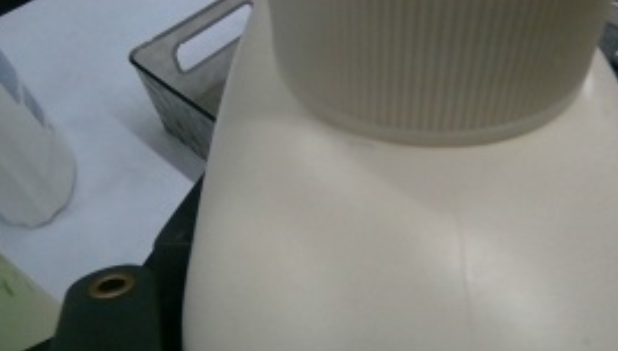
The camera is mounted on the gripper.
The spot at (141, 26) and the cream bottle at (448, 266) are 516 mm apart.
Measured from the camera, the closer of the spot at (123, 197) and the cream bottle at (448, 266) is the cream bottle at (448, 266).
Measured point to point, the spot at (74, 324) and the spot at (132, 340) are 9 mm apart.
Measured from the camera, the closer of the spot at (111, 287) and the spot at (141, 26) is the spot at (111, 287).
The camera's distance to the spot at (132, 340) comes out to 67 mm.
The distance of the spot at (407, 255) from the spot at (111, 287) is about 46 mm.
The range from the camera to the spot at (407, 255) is 65 mm.
